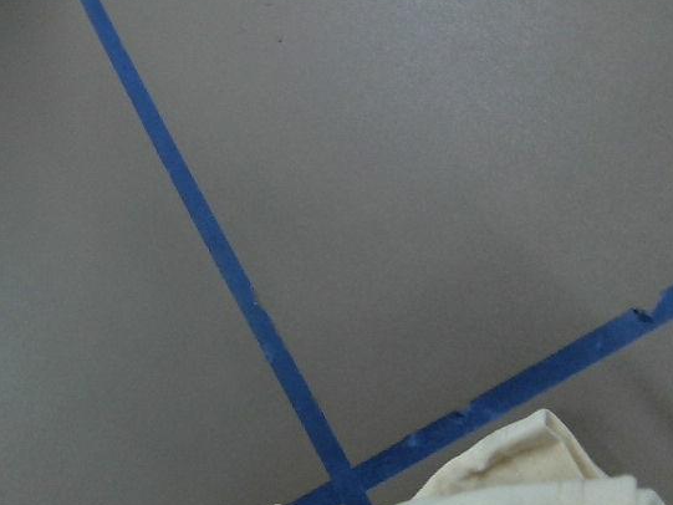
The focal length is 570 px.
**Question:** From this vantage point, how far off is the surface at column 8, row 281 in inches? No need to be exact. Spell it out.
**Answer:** eleven inches

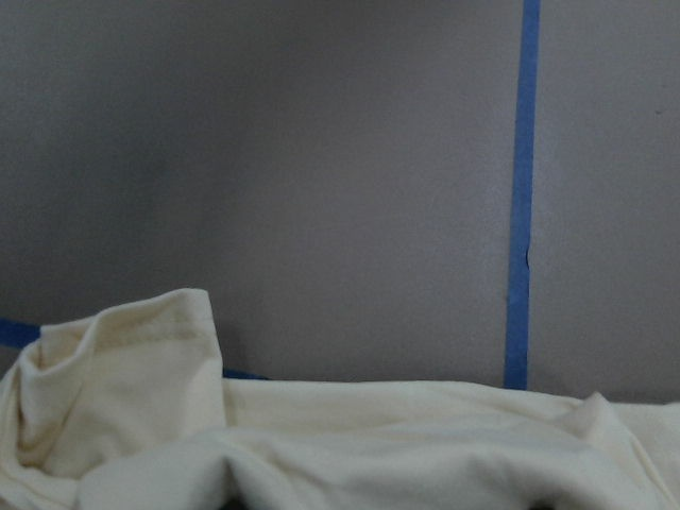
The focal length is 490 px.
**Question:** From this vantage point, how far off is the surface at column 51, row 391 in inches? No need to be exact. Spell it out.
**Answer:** seven inches

